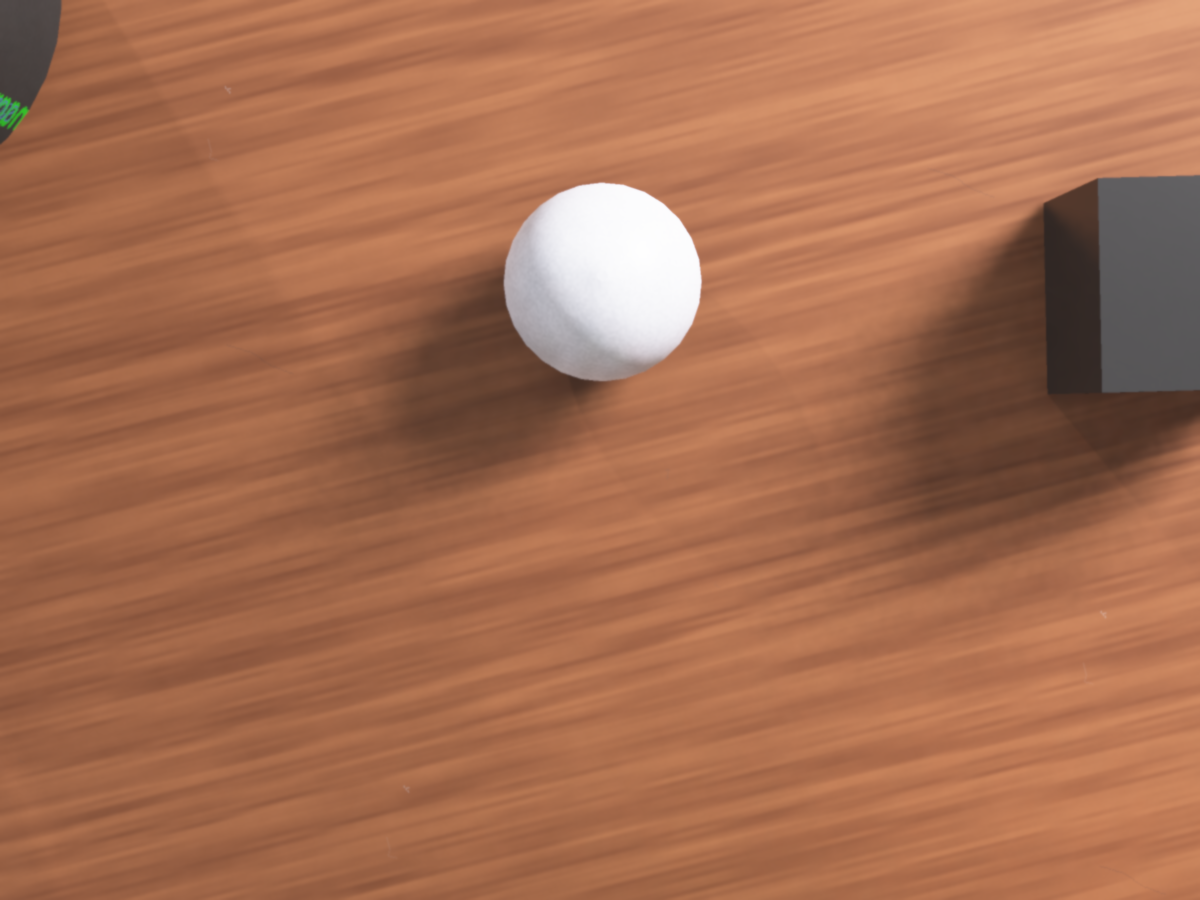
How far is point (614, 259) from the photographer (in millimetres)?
334

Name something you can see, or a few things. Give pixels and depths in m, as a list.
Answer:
- ball (602, 282): 0.334 m

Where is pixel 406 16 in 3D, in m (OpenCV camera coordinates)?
(-0.041, -0.093, 0.373)

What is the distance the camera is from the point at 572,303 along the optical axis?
13.22 inches

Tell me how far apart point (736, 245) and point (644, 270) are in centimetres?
4.4

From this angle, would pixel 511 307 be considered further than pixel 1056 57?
No

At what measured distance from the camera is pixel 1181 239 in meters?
0.333

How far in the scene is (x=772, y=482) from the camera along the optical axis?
37.5cm

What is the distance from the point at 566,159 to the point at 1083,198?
10.7 centimetres

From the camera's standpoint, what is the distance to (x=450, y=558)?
37.5 centimetres

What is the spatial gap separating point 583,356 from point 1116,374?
102 millimetres

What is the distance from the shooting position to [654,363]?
35.1 centimetres

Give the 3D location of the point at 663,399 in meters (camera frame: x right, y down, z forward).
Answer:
(0.014, -0.011, 0.375)

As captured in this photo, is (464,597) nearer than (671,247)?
No

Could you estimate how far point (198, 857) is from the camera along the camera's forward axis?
0.377 metres

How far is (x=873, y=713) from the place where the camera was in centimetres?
37.6

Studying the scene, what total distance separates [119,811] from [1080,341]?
0.738 feet
